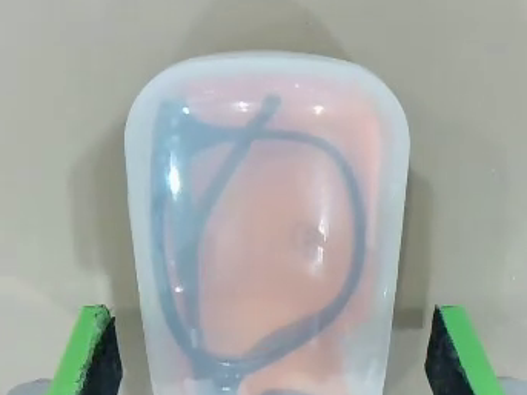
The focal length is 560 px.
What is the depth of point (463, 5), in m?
0.132
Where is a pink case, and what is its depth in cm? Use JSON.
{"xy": [268, 263], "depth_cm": 13.1}
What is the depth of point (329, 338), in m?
0.138
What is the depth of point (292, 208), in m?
0.128
